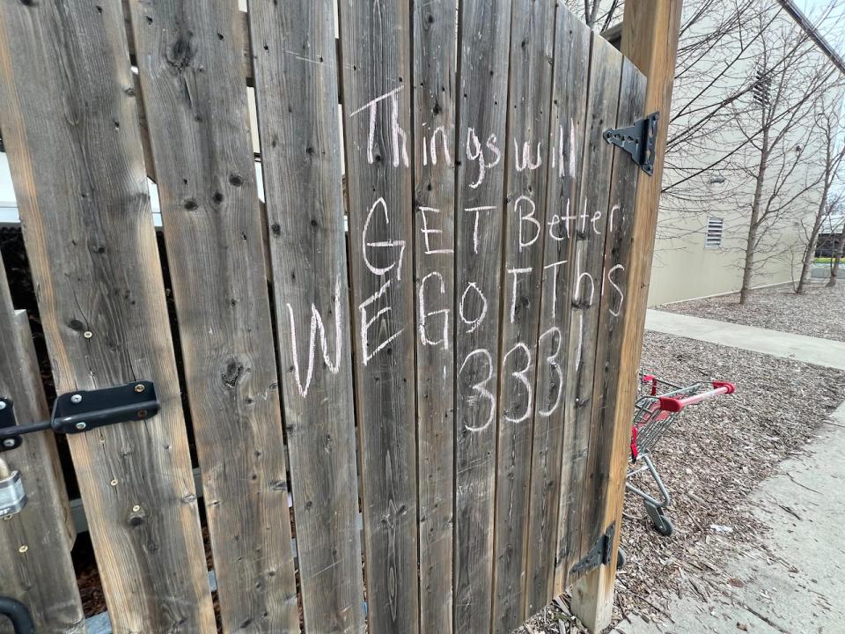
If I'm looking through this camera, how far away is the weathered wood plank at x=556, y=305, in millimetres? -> 1474
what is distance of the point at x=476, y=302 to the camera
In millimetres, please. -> 1311
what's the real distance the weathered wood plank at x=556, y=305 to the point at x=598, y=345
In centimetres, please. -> 26.1
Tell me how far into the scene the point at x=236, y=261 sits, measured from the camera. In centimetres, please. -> 102.5
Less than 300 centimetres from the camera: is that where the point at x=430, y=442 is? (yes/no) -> yes
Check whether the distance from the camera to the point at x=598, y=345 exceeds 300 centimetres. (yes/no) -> no
